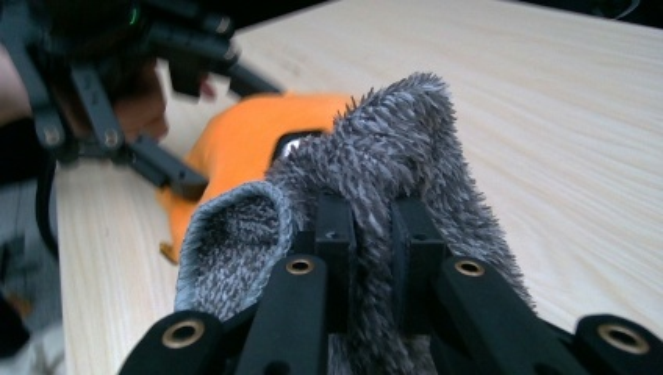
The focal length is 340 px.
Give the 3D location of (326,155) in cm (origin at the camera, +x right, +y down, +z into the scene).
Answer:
(-0.1, -0.9, 9.7)

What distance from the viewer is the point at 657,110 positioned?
0.891ft

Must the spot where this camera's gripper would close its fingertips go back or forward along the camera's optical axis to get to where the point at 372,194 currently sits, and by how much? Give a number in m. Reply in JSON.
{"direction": "back", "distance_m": 0.023}

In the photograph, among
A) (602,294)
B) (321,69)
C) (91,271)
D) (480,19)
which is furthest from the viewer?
(480,19)

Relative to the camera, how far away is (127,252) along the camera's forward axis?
0.23 meters

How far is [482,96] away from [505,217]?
151 millimetres

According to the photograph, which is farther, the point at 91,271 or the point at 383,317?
the point at 91,271

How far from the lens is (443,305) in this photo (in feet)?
0.21

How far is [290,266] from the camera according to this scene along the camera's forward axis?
6.9 centimetres

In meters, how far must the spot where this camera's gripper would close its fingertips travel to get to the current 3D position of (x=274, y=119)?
0.07

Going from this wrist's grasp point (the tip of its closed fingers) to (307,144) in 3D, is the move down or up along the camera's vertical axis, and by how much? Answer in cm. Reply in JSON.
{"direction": "up", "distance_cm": 1.9}

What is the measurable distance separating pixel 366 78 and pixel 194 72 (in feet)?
0.70

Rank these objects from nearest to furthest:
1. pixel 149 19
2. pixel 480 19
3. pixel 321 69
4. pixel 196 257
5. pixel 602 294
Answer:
1. pixel 196 257
2. pixel 602 294
3. pixel 149 19
4. pixel 321 69
5. pixel 480 19

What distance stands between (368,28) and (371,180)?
0.45 metres

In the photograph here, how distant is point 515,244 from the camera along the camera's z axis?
0.649 feet

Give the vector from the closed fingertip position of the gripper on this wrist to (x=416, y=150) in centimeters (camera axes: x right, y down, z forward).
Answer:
(1.5, -1.7, -1.8)

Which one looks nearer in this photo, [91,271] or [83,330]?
[83,330]

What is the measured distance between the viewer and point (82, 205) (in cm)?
27.0

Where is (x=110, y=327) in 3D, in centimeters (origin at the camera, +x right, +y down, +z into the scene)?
(-12.5, 7.9, 19.1)

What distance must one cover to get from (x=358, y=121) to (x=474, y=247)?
5.2 centimetres

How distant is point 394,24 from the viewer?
18.76 inches

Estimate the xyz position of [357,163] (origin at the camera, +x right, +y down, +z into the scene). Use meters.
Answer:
(0.007, -0.007, 0.092)

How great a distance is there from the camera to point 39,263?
118.7cm

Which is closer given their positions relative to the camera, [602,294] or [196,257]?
[196,257]

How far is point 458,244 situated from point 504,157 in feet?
0.59

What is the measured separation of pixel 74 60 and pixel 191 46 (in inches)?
2.19

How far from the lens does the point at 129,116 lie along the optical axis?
7.91 inches
